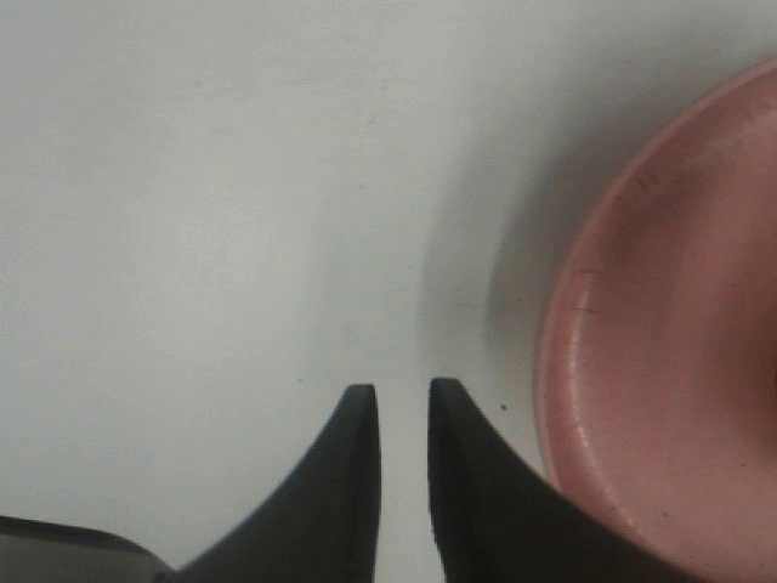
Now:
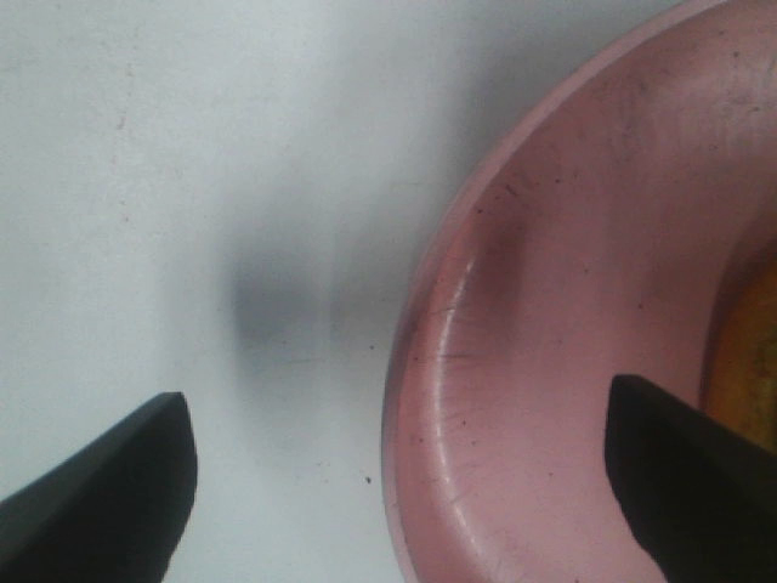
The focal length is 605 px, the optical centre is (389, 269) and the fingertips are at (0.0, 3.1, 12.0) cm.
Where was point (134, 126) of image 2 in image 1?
[379, 123]
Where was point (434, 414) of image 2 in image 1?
[571, 356]
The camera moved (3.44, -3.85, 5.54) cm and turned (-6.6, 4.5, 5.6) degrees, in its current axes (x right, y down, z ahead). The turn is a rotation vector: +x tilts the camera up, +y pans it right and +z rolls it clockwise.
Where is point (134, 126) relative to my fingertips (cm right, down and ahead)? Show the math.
Same point in image 1: (379, 123)
Lens distortion: small
With the camera's turn undone = (379, 123) rotated by (6.6, -4.5, -5.6) degrees = (312, 50)
Shift in x = 312 - 134 = 178 px
Pixels from centre = 312 - 389 = -77 px
Depth = (focal length × move right - pixels from centre × move ahead) / shift = (605 × 3.44 - (-77) × 5.54) / 178 = (2081.2 - (-426.58)) / 178 = 2507.78 / 178 = 14.1 cm
Right of the camera = (x - centre x) × depth / focal length = (134 - 389) × 14.1 / 605 = -5.9 cm
Down from the camera = (y - centre y) × depth / focal length = (126 - 269) × 14.1 / 605 = -3.3 cm
From the fingertips = (right, down, depth) - fingertips = (-5.9, -3.3, 14.1) - (0.0, 3.1, 12.0) = (-5.9, -6.4, 2.1) cm
Between the fingers? no
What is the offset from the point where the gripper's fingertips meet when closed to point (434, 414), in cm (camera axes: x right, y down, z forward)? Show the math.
Same point in image 1: (571, 356)
Lens distortion: small
With the camera's turn undone = (571, 356) rotated by (6.6, -4.5, -5.6) degrees = (523, 269)
Shift in y = 269 - 414 = -145 px
Pixels from centre = 269 - 269 = 0 px
Depth = (focal length × move down - pixels from centre × move ahead) / shift = (605 × (-3.85) - 0 × 5.54) / (-145) = (-2329.25 - 0) / (-145) = -2329.25 / (-145) = 16.1 cm
Right of the camera = (x - centre x) × depth / focal length = (434 - 389) × 16.1 / 605 = 1.2 cm
Down from the camera = (y - centre y) × depth / focal length = (414 - 269) × 16.1 / 605 = 3.9 cm
From the fingertips = (right, down, depth) - fingertips = (1.2, 3.9, 16.1) - (0.0, 3.1, 12.0) = (1.2, 0.8, 4.1) cm
Between the fingers? no
